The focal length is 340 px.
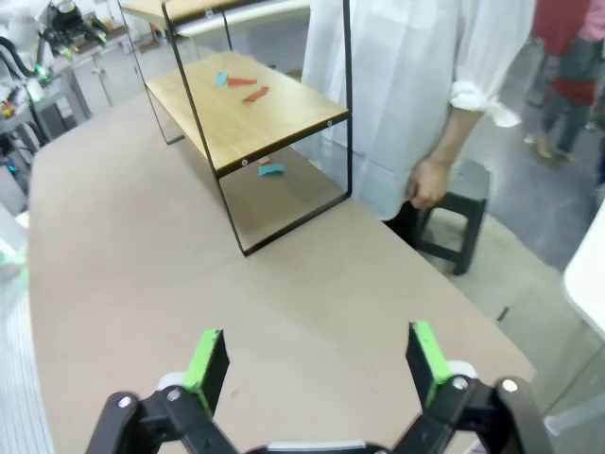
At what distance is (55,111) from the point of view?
6.149ft

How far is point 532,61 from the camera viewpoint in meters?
2.97

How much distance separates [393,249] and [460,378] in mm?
407

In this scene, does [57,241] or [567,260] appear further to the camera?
[567,260]

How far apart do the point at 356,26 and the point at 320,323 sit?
52.4 centimetres

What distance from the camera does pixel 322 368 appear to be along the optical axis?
0.38 m

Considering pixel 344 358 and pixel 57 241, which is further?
pixel 57 241

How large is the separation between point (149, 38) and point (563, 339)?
5.68m

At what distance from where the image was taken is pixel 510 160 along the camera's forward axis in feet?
6.09

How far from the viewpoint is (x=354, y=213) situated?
0.54 metres

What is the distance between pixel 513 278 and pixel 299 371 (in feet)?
4.51

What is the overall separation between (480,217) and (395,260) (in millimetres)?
943

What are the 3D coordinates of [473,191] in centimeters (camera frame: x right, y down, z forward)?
(65.1, -17.3, 119.0)

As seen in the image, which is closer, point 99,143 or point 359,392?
point 359,392

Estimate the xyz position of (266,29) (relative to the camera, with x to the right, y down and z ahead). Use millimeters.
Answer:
(-506, -2779, 3972)

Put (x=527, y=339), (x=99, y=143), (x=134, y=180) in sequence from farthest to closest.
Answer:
(x=527, y=339)
(x=99, y=143)
(x=134, y=180)

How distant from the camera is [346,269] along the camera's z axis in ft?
1.56

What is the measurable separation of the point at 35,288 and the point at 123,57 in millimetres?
4757

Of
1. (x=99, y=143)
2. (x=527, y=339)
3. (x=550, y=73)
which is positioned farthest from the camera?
(x=550, y=73)

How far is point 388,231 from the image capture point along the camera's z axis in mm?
512

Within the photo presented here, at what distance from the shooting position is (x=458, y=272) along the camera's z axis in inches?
55.59

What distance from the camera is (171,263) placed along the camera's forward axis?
1.652ft

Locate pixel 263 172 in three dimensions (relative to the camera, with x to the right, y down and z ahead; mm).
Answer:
(-75, -119, 622)
